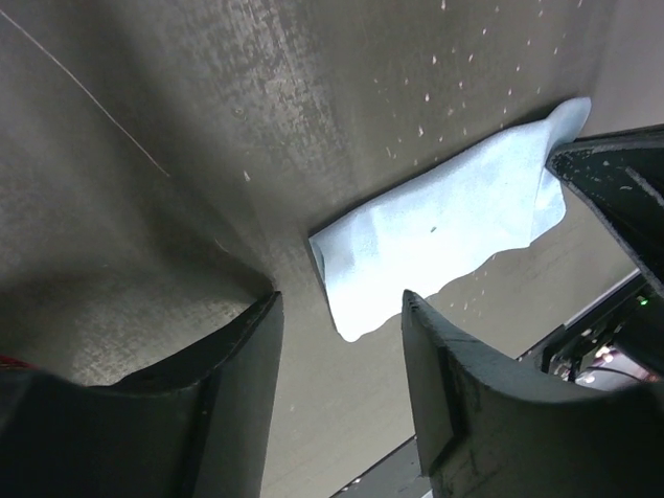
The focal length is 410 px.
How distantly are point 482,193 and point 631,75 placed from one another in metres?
0.095

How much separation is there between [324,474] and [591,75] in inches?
10.37

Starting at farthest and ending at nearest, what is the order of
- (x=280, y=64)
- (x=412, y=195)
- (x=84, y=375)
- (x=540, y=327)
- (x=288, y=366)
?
(x=540, y=327) > (x=288, y=366) > (x=412, y=195) > (x=84, y=375) > (x=280, y=64)

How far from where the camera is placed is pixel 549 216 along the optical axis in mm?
216

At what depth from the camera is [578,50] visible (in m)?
0.162

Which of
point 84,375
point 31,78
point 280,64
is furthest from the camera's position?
point 84,375

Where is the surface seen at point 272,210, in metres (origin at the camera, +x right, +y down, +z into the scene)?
(-0.019, -0.012, 0.131)

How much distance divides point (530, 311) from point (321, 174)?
218mm

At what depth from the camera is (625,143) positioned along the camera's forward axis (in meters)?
0.155

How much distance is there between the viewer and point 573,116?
18.0cm

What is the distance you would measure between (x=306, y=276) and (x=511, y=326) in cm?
19.1

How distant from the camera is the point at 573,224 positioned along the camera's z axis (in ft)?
0.802

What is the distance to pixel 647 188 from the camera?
15.3 centimetres

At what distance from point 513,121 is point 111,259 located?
0.156 metres

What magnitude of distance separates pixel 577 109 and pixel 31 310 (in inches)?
8.53

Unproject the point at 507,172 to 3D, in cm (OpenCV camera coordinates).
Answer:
(7.8, -3.4, 17.9)

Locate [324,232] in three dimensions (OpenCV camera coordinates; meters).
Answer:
(-0.003, -0.006, 0.146)

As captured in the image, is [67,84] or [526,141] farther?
[526,141]

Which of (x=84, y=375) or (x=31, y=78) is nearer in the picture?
(x=31, y=78)

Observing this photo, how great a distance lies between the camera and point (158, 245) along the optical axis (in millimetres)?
118

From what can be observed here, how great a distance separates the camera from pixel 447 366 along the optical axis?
8.3 centimetres

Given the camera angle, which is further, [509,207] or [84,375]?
[509,207]

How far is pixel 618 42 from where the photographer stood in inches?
6.76
